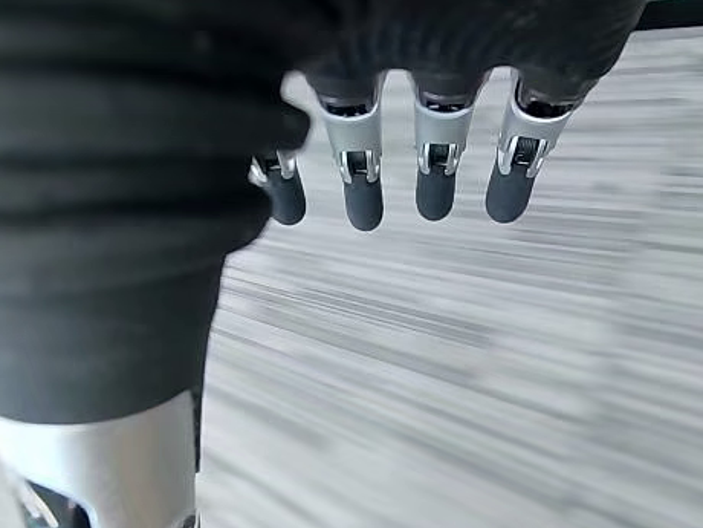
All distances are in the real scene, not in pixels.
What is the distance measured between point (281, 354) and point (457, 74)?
0.829 metres

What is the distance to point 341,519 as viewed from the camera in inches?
27.20

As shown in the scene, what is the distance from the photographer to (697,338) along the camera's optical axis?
0.557m

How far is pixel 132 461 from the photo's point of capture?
2.61 inches

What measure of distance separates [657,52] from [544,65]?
0.800 metres

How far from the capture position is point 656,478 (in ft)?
1.711

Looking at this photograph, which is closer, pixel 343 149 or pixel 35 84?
pixel 35 84

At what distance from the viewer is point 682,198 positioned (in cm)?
62.7

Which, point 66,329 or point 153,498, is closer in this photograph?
point 66,329

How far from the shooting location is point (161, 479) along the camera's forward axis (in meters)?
0.095

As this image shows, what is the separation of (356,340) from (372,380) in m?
0.076

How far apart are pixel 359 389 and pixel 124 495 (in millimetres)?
687

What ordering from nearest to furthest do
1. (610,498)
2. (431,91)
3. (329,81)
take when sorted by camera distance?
1. (329,81)
2. (431,91)
3. (610,498)

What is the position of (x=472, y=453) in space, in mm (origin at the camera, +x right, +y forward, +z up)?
(165, 630, -256)

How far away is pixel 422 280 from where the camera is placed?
2.539 ft

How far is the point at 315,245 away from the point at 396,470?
438 mm

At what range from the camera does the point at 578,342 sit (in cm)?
62.0

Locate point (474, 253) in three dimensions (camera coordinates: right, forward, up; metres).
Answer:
(0.188, 0.745, 0.015)

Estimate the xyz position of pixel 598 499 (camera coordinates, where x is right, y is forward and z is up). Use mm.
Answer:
(289, 540, -275)

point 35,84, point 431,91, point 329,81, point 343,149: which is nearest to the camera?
point 35,84

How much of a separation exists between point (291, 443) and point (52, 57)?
0.816 meters

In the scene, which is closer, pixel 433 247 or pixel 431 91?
pixel 431 91

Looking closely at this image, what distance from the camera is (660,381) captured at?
0.558m
